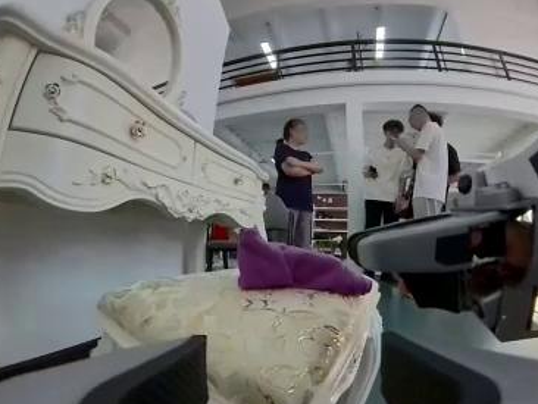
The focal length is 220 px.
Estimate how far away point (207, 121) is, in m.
1.188
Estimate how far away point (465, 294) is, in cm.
16.2
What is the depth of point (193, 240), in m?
1.045
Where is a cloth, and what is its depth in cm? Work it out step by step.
Pixel: (297, 269)
Edges: (236, 258), (345, 265)
Span in pixels = √((345 − 236)² + (265 − 258)²) = 109 px
Actual span ≈ 11.7 cm
Depth = focal length × actual span ÷ span in pixels = 220 × 11.7 ÷ 109 = 23.6 cm
